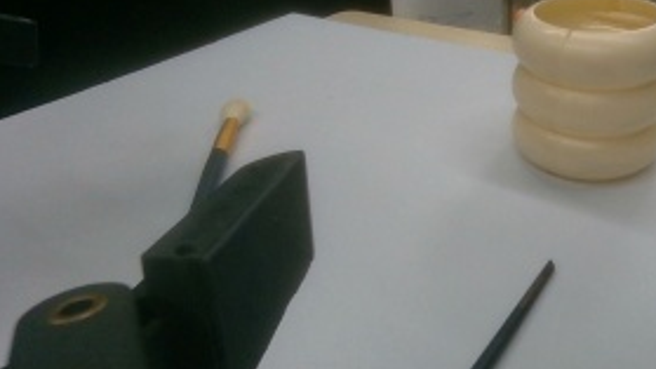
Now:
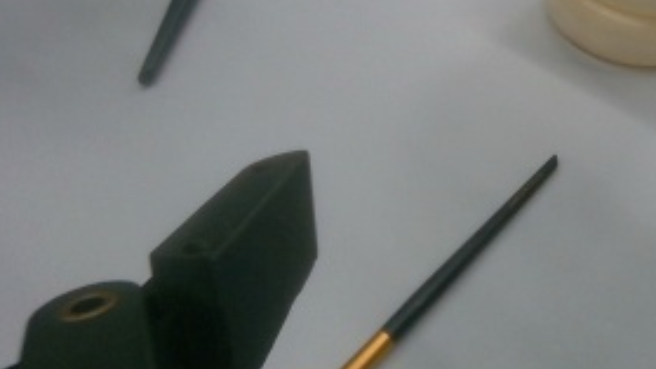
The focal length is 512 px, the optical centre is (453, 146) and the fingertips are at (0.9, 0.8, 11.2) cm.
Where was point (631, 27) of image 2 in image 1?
[589, 149]
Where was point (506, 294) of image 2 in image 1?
out of view
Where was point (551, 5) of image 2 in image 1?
[520, 144]
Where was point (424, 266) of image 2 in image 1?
out of view
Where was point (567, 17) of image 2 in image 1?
[536, 150]
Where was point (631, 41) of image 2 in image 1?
[591, 160]
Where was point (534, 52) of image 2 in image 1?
[513, 183]
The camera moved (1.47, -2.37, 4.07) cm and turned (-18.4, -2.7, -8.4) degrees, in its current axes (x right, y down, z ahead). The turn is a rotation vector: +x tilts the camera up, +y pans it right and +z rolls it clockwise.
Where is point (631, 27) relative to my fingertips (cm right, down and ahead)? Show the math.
Same point in image 1: (589, 149)
Lens distortion: small
With the camera's turn undone = (589, 149) rotated by (18.4, 2.7, 8.4) degrees = (633, 2)
Disparity in y = 2 - 27 = -25 px
Pixels from centre = 2 - 146 = -144 px
Depth = (focal length · move down - pixels from centre · move ahead) / disparity = (512 · (-2.37) - (-144) · 4.07) / (-25) = (-1213.44 - (-586.08)) / (-25) = -627.36 / (-25) = 25.1 cm
Right of the camera = (x - centre x) · depth / focal length = (631 - 453) · 25.1 / 512 = 8.7 cm
Down from the camera = (y - centre y) · depth / focal length = (27 - 146) · 25.1 / 512 = -5.8 cm
From the fingertips = (right, down, depth) - fingertips = (8.7, -5.8, 25.1) - (0.9, 0.8, 11.2) = (7.8, -6.6, 13.9) cm
Would closing now pinch that exact spot? no
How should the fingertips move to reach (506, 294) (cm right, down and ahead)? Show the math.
Same point in image 1: out of view, so can't triangulate
Depth ≈ 19.2 cm
Right of the camera = (x - centre x) · depth / focal length = (506 - 453) · 19.2 / 512 = 2.0 cm
Down from the camera = (y - centre y) · depth / focal length = (294 - 146) · 19.2 / 512 = 5.5 cm
From the fingertips = (right, down, depth) - fingertips = (2.0, 5.5, 19.2) - (0.9, 0.8, 11.2) = (1.1, 4.7, 8.0) cm
Would closing now pinch that exact spot? no
